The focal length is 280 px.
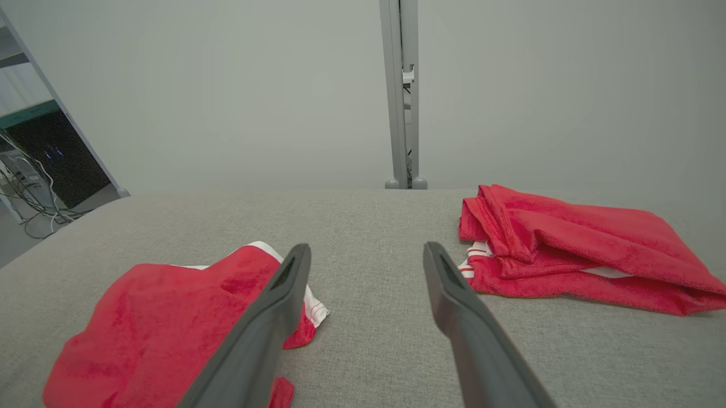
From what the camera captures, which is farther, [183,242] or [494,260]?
[183,242]

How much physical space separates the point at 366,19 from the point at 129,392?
0.646 m

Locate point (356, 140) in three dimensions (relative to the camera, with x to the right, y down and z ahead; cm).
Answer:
(-1.5, -21.3, 69.0)

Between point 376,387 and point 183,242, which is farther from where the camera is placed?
point 183,242

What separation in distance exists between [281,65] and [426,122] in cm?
35.0

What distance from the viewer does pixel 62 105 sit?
0.795 m

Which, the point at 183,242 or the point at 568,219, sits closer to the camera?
the point at 568,219

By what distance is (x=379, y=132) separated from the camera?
669 mm

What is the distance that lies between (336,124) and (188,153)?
0.472m

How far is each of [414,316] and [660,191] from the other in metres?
0.741

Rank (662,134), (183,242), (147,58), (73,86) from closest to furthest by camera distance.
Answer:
(183,242)
(662,134)
(147,58)
(73,86)

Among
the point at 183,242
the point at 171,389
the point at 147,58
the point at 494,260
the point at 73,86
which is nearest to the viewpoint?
the point at 171,389

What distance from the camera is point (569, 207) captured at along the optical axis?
285 millimetres

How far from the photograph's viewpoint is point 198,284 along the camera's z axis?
19.6 cm

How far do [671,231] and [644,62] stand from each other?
0.429 metres

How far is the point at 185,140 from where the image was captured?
0.791 meters

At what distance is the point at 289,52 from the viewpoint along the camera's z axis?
0.601 meters

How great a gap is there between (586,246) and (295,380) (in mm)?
261

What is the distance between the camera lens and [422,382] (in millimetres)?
198

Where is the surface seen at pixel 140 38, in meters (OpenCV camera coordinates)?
(-0.528, -0.447, 0.640)

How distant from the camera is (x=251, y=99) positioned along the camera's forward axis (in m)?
0.680

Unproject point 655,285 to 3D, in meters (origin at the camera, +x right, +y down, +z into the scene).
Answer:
(0.248, 0.051, 0.225)

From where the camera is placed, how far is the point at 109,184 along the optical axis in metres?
1.778
